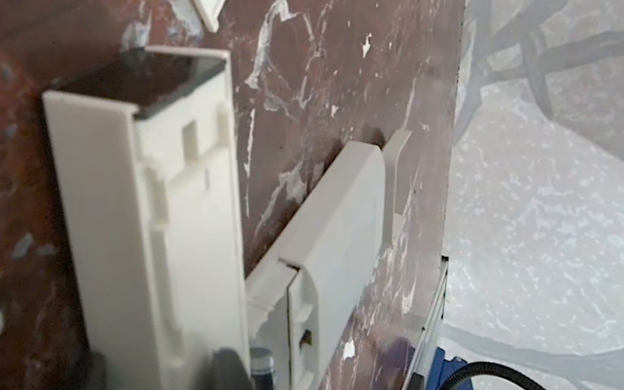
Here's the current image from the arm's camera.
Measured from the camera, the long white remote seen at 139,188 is seventy-three millimetres away.
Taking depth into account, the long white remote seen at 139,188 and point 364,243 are one hundred sixty-three millimetres apart.
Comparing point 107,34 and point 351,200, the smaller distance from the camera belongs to point 107,34.
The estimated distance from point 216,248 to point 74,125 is thirty-six millimetres.
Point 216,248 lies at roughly ninety-six millimetres from the camera.
